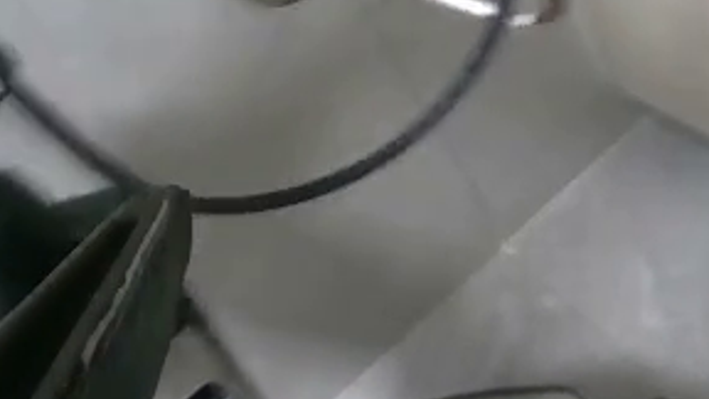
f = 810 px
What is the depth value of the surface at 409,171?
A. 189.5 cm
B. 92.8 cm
B. 92.8 cm
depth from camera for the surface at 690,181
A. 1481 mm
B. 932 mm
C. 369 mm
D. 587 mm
B. 932 mm
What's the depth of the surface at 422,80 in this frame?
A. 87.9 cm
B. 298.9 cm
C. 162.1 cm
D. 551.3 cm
A. 87.9 cm
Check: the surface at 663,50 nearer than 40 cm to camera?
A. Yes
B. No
B. No
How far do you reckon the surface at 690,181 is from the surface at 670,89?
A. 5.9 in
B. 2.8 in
A. 5.9 in
